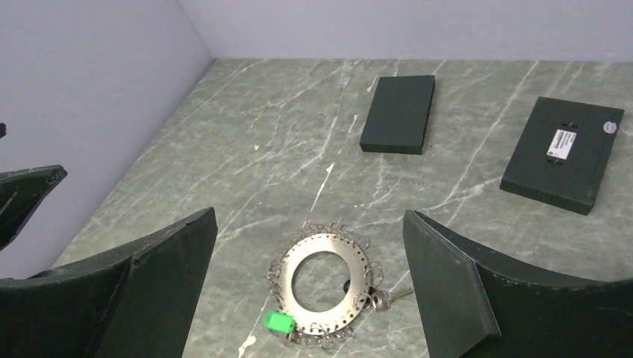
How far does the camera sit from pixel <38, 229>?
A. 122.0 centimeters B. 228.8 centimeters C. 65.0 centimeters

C

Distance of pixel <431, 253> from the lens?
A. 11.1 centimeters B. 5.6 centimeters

A

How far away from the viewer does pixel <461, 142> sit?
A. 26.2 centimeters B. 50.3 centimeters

B

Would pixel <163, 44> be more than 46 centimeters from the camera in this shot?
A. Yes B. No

A

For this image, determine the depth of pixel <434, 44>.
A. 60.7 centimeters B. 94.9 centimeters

A

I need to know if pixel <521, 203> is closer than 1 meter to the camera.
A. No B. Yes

B

